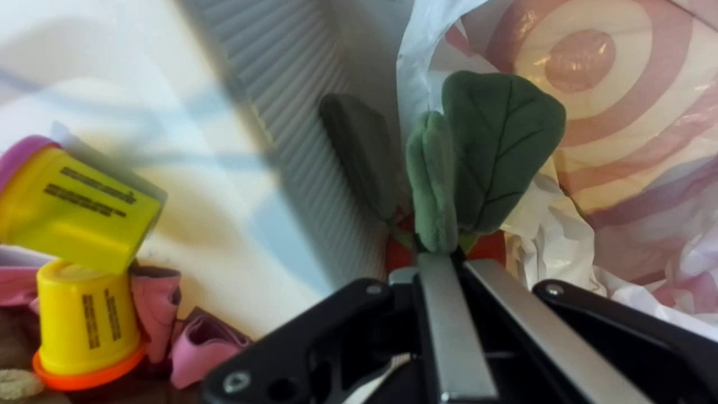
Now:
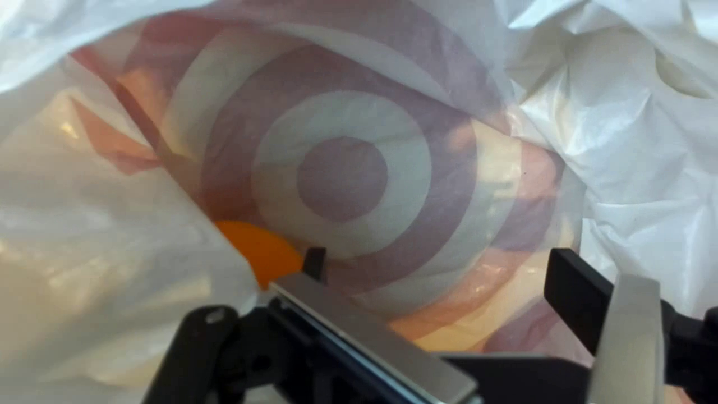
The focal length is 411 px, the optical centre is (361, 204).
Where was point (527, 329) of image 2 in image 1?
[685, 186]
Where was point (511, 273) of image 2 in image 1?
[687, 142]
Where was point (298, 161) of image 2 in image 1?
[553, 45]
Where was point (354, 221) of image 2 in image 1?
[579, 93]
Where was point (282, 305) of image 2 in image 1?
on the gripper
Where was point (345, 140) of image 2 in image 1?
[591, 31]
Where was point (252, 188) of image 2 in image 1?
[514, 64]
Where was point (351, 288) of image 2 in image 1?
[561, 143]
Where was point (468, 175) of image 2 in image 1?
[677, 63]
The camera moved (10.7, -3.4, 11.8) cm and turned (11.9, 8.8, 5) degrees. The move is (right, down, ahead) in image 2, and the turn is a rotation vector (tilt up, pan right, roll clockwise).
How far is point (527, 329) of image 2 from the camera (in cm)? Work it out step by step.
In image 1: (685, 186)
Lens distortion: small
Without the rotation = (685, 186) rotated by (-11.9, -8.8, -5) degrees = (596, 246)
Shift in y = 246 - 329 = -83 px
Pixels from centre = 246 - 204 = 42 px
Depth = (focal length * move down - pixels from centre * move ahead) / shift = (411 * (-3.4) - 42 * 11.8) / (-83) = (-1397.4 - 495.6) / (-83) = -1893 / (-83) = 22.8 cm
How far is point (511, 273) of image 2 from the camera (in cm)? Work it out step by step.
In image 1: (687, 142)
Lens distortion: small
Without the rotation = (687, 142) rotated by (-11.9, -8.8, -5) degrees = (589, 207)
Shift in x = 589 - 511 = 78 px
Pixels from centre = 589 - 361 = 228 px
Depth = (focal length * move right - pixels from centre * move ahead) / shift = (411 * 10.7 - 228 * 11.8) / 78 = (4397.7 - 2690.4) / 78 = 1707.3 / 78 = 21.9 cm
